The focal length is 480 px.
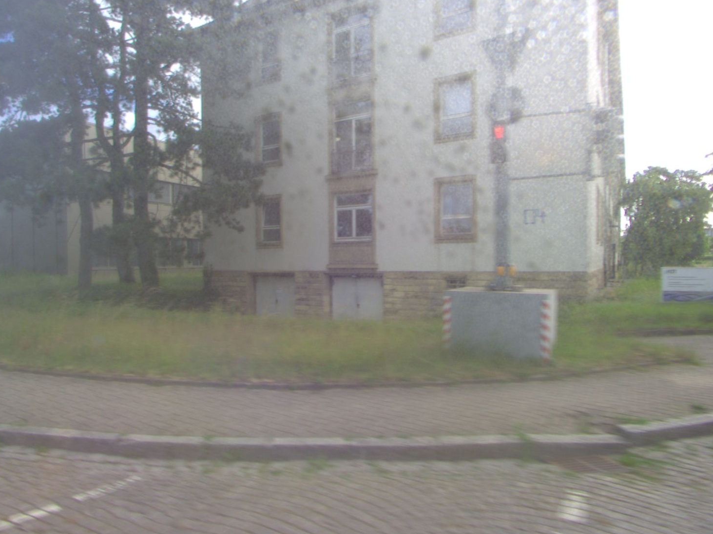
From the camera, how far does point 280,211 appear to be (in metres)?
20.6

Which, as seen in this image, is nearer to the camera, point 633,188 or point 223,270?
point 223,270

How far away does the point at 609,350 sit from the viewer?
721cm

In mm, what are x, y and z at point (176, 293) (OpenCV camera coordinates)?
(-7986, 1146, 20872)

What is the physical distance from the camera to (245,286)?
71.7 ft

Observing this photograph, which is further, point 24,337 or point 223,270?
point 223,270

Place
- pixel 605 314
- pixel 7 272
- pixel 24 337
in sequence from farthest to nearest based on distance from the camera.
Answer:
pixel 7 272 → pixel 605 314 → pixel 24 337

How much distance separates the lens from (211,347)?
6997 millimetres

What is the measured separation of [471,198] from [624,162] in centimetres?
1009

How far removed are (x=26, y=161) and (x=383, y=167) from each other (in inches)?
456

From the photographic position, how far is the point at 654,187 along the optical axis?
30.4 metres

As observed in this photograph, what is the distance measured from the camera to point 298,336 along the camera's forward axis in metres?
7.79

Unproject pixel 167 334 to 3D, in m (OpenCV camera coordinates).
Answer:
(-2.75, 0.94, 6.85)

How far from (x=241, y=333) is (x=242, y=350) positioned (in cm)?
124

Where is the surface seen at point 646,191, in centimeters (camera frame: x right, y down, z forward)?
(1749, -441, 2953)

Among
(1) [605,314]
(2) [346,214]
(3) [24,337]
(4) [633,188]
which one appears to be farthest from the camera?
(4) [633,188]

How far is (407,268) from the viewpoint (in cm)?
1793

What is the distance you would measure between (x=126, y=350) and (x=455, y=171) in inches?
515

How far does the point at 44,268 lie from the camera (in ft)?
99.4

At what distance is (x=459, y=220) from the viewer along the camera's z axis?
65.8 feet

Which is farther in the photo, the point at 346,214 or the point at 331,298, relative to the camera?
the point at 346,214

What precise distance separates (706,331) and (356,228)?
11747 millimetres

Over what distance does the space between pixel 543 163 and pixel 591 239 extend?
110 inches
